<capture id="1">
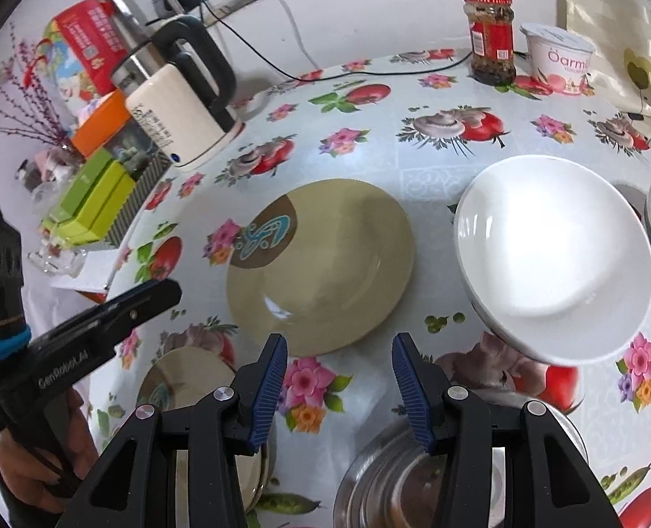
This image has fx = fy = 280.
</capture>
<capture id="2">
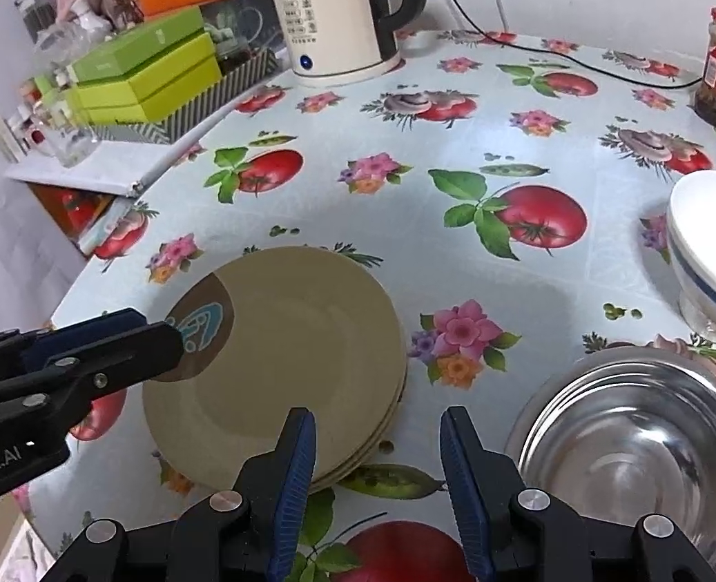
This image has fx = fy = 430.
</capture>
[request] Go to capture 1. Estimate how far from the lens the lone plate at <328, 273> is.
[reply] 20.5 centimeters
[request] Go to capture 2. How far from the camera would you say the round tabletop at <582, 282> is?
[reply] 24.0 centimeters
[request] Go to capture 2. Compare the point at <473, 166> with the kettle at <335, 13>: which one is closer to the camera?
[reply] the point at <473, 166>
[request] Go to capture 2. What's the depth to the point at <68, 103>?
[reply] 55.4 centimeters
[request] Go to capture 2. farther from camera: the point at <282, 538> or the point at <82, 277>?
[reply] the point at <82, 277>
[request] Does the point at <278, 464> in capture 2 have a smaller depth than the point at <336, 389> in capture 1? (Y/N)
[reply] Y
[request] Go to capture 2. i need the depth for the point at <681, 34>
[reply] 39.9 centimeters
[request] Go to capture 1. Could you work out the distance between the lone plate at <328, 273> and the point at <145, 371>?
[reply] 22.9 centimeters
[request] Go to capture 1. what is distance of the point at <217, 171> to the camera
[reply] 36.7 centimeters
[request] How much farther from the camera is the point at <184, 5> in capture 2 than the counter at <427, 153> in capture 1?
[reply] 31.8 centimeters
